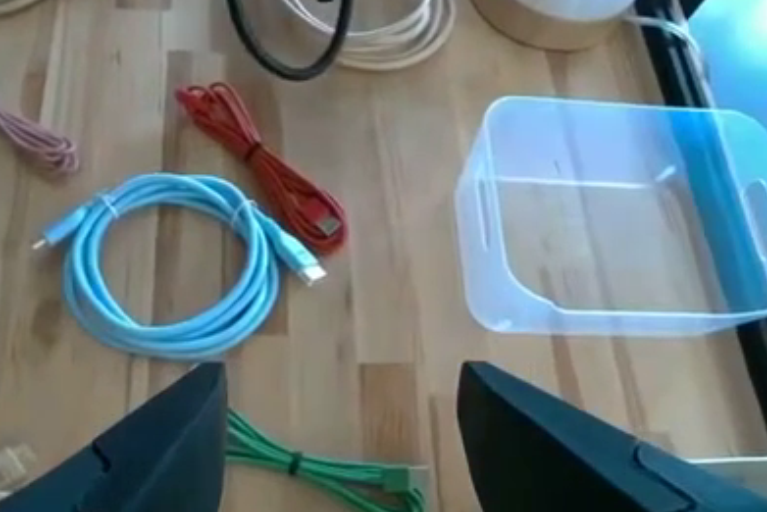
> Work out how far the gripper fingertips are from the blue coil near (175, 267).
13.0 in
